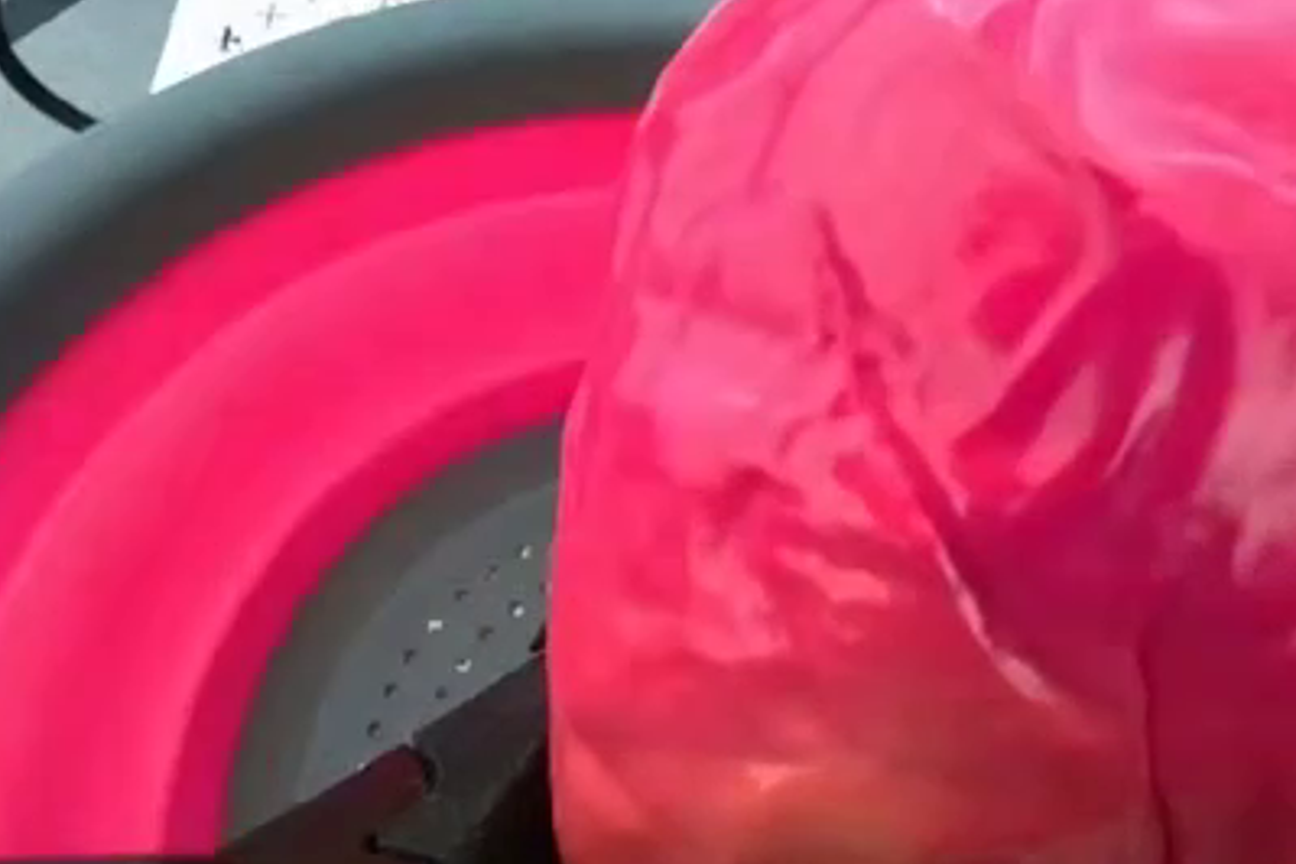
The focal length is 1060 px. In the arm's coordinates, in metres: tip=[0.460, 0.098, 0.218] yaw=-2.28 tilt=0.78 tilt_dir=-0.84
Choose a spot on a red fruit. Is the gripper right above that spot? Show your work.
Red fruit: at (1028, 423)
Spot straight below the gripper: (891, 645)
Offset right in the image ≈ -0.002 m
Offset up in the image ≈ -0.001 m
Image right, in the arm's axes = (cos(yaw), sin(yaw)) = (cos(-2.28), sin(-2.28)) = (-0.651, -0.759)
Image up, in the arm's axes = (-sin(yaw), cos(yaw)) = (0.759, -0.651)
Move = offset right × image right + offset up × image up = -0.002 × (-0.651, -0.759) + (-0.001) × (0.759, -0.651) = (0.001, 0.002) m
Target = tip + move = (0.460, 0.098) + (0.001, 0.002) = (0.461, 0.100) m
Length of the move = √(0.001² + 0.002²) = 0.002 m
Lined up (within 0.02 m)? 0.002 < 0.02, so yes
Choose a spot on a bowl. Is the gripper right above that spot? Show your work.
Bowl: at (134, 485)
Spot straight below the gripper: (891, 645)
Offset right in the image ≈ -0.094 m
Offset up in the image ≈ 0.027 m
Image right, in the arm's axes = (cos(yaw), sin(yaw)) = (cos(-2.28), sin(-2.28)) = (-0.651, -0.759)
Image up, in the arm's axes = (-sin(yaw), cos(yaw)) = (0.759, -0.651)
Move = offset right × image right + offset up × image up = -0.094 × (-0.651, -0.759) + 0.027 × (0.759, -0.651) = (0.082, 0.054) m
Target = tip + move = (0.460, 0.098) + (0.082, 0.054) = (0.542, 0.152) m
Length of the move = √(0.082² + 0.054²) = 0.098 m
Lined up (within 0.02 m)? 0.098 ≥ 0.02, so no
